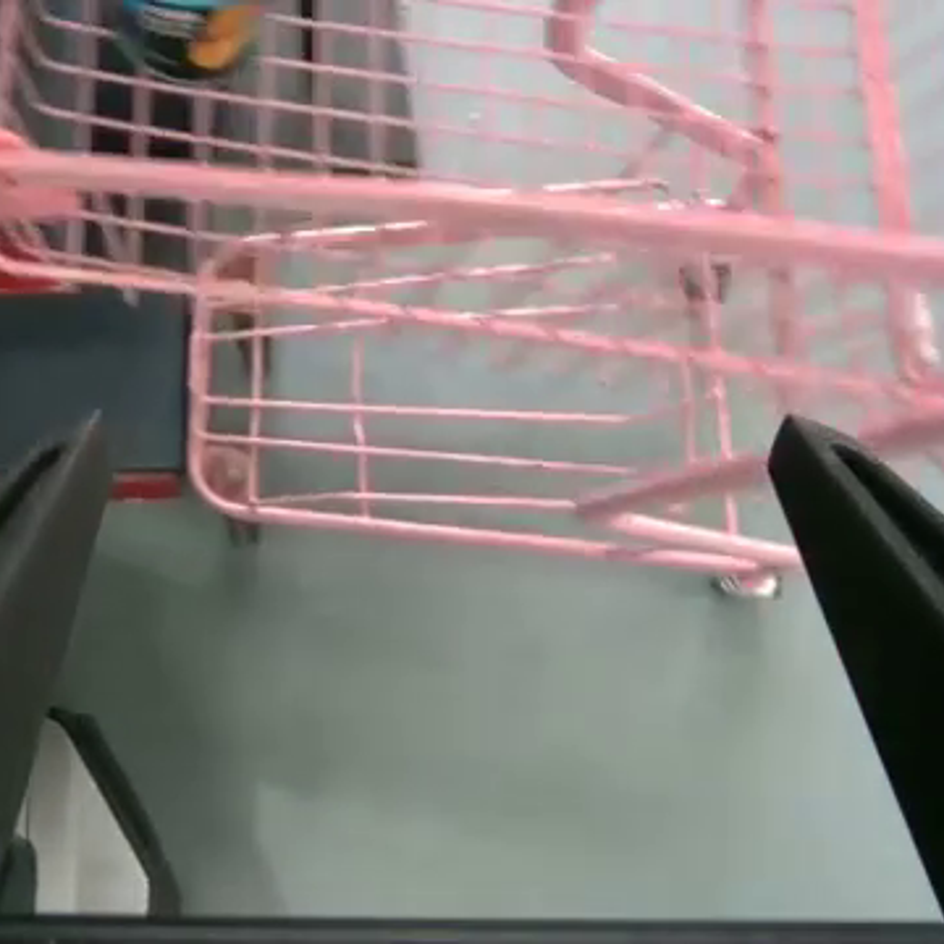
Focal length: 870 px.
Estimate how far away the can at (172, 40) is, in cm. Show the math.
Actual size ≈ 5.2 cm
Endpoints: (124, 40), (253, 40)
Size in the image = 253 - 124 = 129 px
Depth = focal length * actual size / size in the image = 870 * 5.2 / 129 = 35.1 cm
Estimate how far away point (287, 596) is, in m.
0.933
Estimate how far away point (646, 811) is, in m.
0.922
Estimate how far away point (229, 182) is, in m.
0.235
